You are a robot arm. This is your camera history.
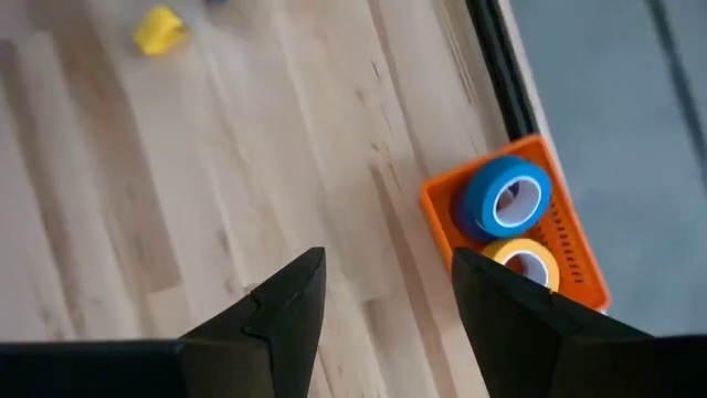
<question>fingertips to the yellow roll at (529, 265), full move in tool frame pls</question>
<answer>right: 4.9 inches; down: 3.7 inches; forward: 6.1 inches</answer>
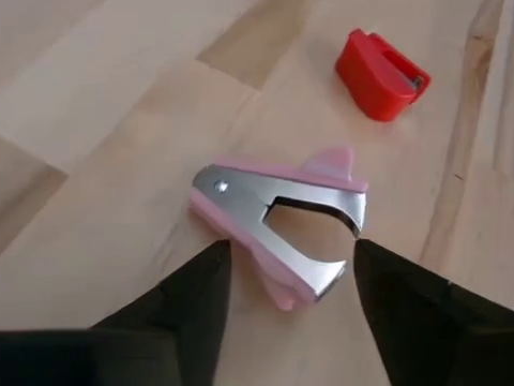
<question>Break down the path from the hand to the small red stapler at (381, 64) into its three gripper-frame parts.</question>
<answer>right: 1.4 inches; up: 2.2 inches; forward: 2.2 inches</answer>
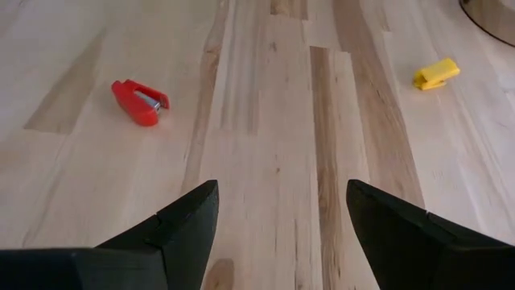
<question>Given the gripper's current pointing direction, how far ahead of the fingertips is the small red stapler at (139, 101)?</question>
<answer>roughly 3.6 inches</answer>
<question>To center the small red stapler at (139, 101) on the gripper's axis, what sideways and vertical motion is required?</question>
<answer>left: 3.9 inches; up: 0.8 inches</answer>
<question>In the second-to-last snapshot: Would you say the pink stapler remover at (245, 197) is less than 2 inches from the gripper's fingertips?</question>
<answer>yes</answer>
